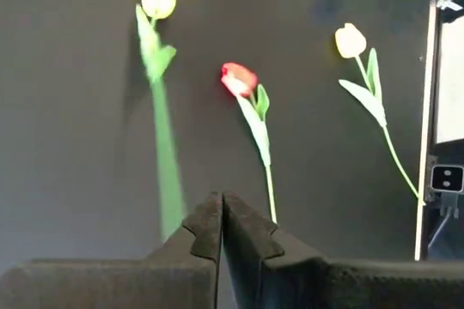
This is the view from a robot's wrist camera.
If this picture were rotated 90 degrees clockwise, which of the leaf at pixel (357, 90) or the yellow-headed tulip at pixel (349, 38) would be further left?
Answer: the leaf
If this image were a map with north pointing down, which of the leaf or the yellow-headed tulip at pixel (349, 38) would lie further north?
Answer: the leaf
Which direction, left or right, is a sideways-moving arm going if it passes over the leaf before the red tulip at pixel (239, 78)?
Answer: left
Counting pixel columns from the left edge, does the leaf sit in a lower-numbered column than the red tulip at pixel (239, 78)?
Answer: no
